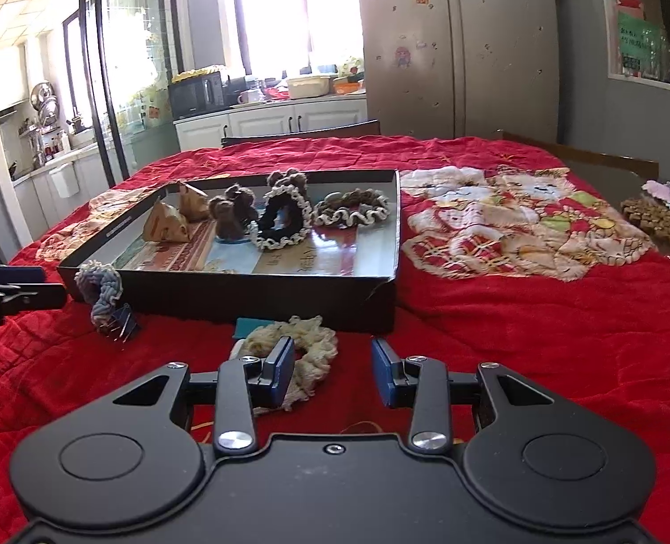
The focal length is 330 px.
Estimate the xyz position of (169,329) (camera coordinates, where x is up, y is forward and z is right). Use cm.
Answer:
(-4.3, 22.1, -12.2)

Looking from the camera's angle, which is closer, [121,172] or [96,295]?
[96,295]

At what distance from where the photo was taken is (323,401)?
163mm

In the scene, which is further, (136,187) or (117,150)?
(117,150)

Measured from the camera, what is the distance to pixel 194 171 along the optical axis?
60.3 centimetres

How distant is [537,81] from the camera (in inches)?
42.61

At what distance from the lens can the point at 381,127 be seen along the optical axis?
138.2 cm

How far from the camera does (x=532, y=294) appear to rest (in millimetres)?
215

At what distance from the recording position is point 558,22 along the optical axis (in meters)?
0.935

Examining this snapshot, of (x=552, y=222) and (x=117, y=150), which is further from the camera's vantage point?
(x=117, y=150)

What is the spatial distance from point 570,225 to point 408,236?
19.2 cm

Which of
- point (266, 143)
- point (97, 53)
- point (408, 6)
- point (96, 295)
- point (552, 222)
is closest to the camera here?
point (96, 295)

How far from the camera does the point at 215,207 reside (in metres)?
0.297

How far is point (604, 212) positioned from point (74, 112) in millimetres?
4299

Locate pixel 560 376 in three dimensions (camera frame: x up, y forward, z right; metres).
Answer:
(-0.062, 0.152, 0.131)

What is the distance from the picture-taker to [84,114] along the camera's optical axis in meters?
2.502

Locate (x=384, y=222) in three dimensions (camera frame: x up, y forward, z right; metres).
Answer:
(0.047, 0.314, 0.048)

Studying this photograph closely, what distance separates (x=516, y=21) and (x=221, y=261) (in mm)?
1538

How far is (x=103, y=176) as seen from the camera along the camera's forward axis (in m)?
2.057

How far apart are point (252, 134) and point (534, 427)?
2.113 metres

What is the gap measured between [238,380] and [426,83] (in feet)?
4.878

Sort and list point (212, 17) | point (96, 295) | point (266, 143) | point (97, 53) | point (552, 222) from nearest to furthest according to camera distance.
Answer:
point (96, 295), point (552, 222), point (266, 143), point (97, 53), point (212, 17)

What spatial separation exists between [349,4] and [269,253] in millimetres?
2248
